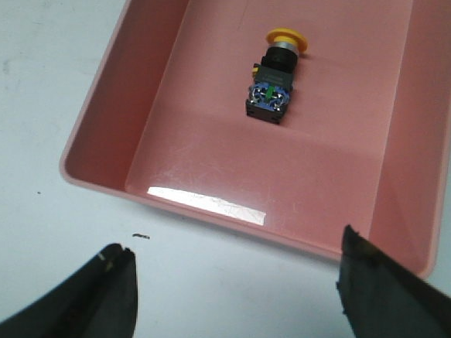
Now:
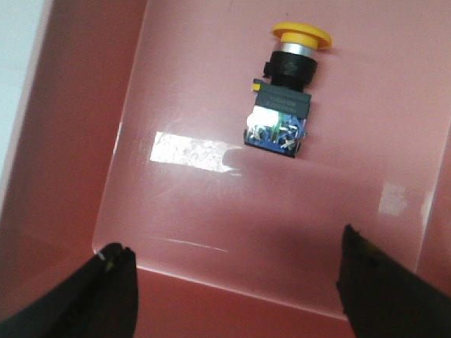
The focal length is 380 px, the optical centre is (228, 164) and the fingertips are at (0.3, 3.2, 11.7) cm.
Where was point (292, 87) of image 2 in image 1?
[281, 69]
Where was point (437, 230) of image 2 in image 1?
[387, 183]
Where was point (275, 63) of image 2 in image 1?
[269, 55]
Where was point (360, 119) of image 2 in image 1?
[328, 102]
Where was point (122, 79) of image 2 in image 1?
[161, 67]
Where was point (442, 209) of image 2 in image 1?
[391, 168]
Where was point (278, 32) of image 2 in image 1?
[271, 38]
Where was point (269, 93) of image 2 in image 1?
[264, 72]
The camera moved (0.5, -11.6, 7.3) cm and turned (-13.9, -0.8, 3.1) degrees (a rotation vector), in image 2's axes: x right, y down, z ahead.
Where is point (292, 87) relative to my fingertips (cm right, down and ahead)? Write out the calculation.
Same point in image 1: (281, 69)
Lens distortion: small
With the camera's turn undone = (281, 69) rotated by (13.9, 0.8, -3.1) degrees = (284, -41)
Disparity in y = -41 - 87 = -128 px
Pixels from centre = -41 - 164 = -205 px
Depth = (focal length × move down - pixels from centre × move ahead) / disparity = (380 × (-11.6) - (-205) × 7.3) / (-128) = (-4408 - (-1496.5)) / (-128) = -2911.5 / (-128) = 22.7 cm
Right of the camera = (x - centre x) × depth / focal length = (292 - 228) × 22.7 / 380 = 3.8 cm
Down from the camera = (y - centre y) × depth / focal length = (87 - 164) × 22.7 / 380 = -4.6 cm
Offset = (right, down, depth) - fingertips = (3.8, -4.6, 22.7) - (0.3, 3.2, 11.7) = (3.5, -7.8, 11.0) cm
Would the fingertips close on that exact spot? no
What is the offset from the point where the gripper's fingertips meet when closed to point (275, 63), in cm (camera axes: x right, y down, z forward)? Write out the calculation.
Same point in image 1: (269, 55)
Lens distortion: small
With the camera's turn undone = (269, 55) rotated by (13.9, 0.8, -3.1) degrees = (270, -57)
Disparity in y = -57 - 63 = -120 px
Pixels from centre = -57 - 164 = -221 px
Depth = (focal length × move down - pixels from centre × move ahead) / disparity = (380 × (-11.6) - (-221) × 7.3) / (-120) = (-4408 - (-1613.3)) / (-120) = -2794.7 / (-120) = 23.3 cm
Right of the camera = (x - centre x) × depth / focal length = (275 - 228) × 23.3 / 380 = 2.9 cm
Down from the camera = (y - centre y) × depth / focal length = (63 - 164) × 23.3 / 380 = -6.2 cm
Offset = (right, down, depth) - fingertips = (2.9, -6.2, 23.3) - (0.3, 3.2, 11.7) = (2.6, -9.4, 11.6) cm
Would the fingertips close on that exact spot? no
